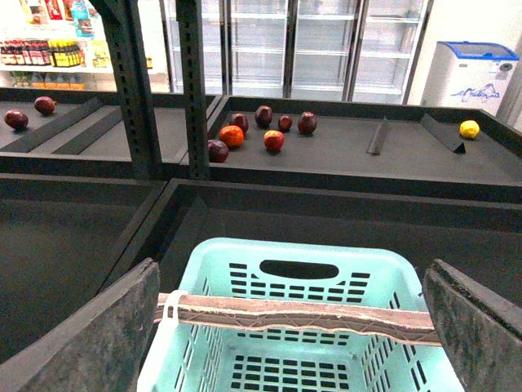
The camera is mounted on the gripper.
How far is the basket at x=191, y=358 from the fingertips, broken down into sideways, up-down and forward-back, in inches?
Answer: 3.4 inches left, 10.5 inches down and 5.7 inches forward
